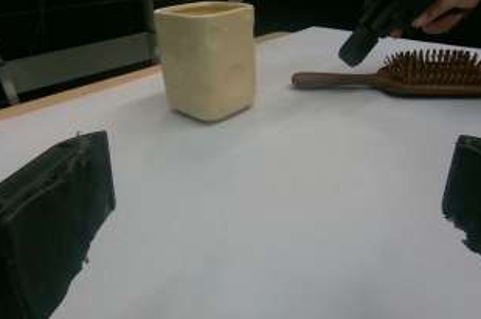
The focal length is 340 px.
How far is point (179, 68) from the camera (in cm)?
33.9
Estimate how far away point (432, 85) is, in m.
0.388
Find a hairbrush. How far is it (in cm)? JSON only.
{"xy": [430, 73], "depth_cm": 39.5}
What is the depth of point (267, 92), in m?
0.431
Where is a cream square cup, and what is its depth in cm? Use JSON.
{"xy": [204, 28], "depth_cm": 30.2}
